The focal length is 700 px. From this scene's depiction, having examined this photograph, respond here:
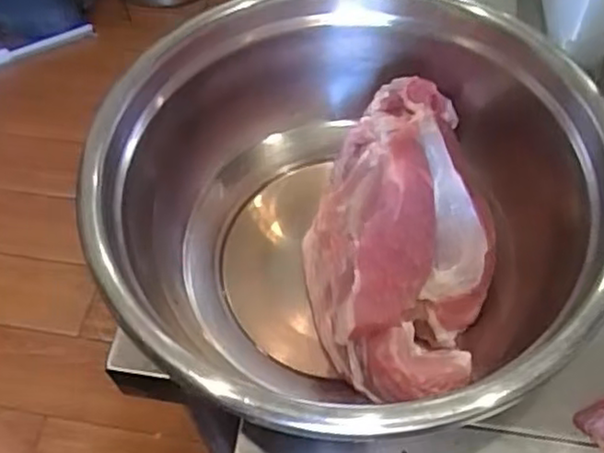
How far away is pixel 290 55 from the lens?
1.535 feet

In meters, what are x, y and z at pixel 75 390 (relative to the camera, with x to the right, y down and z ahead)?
(-0.392, 0.285, 1.214)

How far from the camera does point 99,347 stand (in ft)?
4.081

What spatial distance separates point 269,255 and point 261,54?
0.448 feet

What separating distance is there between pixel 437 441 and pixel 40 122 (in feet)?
4.192

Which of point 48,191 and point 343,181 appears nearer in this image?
point 343,181

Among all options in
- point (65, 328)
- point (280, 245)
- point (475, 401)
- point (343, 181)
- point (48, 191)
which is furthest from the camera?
point (48, 191)

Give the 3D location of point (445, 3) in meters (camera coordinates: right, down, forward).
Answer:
(0.085, -0.133, 0.416)

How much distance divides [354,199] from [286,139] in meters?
0.105

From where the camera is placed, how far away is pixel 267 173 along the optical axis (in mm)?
510

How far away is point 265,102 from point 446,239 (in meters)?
0.170

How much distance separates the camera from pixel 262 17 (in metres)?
0.443

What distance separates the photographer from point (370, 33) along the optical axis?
45.9 cm

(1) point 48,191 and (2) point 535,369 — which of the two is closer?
(2) point 535,369

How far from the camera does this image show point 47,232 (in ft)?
4.473

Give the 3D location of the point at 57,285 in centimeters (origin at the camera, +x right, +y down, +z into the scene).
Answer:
(-45.6, 11.1, 130.7)

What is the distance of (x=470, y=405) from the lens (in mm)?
305

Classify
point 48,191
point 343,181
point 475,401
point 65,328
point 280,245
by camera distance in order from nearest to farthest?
point 475,401, point 343,181, point 280,245, point 65,328, point 48,191

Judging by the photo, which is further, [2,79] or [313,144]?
[2,79]

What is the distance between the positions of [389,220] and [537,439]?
6.05 inches

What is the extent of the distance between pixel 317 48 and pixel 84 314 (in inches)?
37.30

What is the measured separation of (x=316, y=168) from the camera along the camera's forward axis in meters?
0.504

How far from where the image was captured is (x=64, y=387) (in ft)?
3.994
